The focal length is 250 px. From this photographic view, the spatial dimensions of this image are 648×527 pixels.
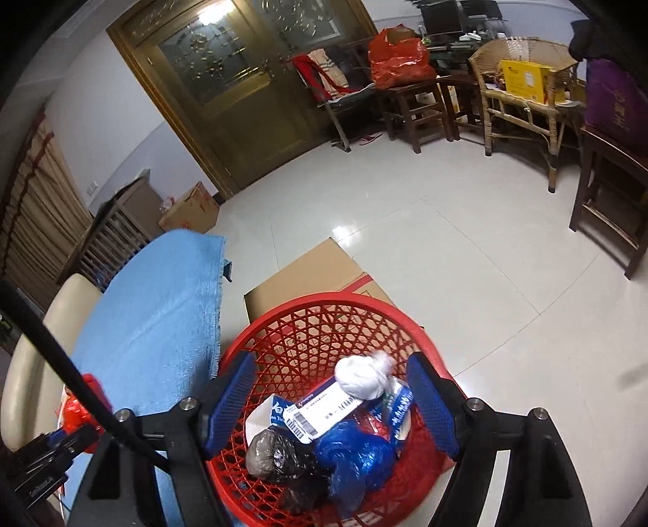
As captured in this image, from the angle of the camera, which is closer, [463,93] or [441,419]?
[441,419]

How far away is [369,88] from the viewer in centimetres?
146.4

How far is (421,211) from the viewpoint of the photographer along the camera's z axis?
1139 millimetres

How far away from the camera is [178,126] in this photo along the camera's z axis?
1.73 metres

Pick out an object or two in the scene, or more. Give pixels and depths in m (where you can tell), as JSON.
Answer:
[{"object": "red mesh basket", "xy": [320, 320]}, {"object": "white crumpled wad", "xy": [363, 377], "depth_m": 0.231}]

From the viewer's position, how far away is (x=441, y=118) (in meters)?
1.34

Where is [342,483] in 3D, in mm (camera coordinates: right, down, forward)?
(13, 167, 161)

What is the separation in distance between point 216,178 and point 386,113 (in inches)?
68.77

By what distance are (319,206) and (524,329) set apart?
1319mm

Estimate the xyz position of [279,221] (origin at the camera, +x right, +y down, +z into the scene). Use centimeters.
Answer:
(-31.9, -43.1, 164.4)

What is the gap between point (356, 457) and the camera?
193mm

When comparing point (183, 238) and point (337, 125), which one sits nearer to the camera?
point (183, 238)

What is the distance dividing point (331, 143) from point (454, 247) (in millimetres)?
1898

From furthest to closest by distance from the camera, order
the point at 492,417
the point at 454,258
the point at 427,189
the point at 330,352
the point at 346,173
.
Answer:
the point at 346,173, the point at 427,189, the point at 454,258, the point at 330,352, the point at 492,417

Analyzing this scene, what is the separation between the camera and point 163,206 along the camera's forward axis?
204.4 cm

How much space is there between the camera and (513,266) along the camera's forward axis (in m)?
0.75

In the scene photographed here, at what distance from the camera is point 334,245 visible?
1.685 ft

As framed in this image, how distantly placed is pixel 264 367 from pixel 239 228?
1.76 m
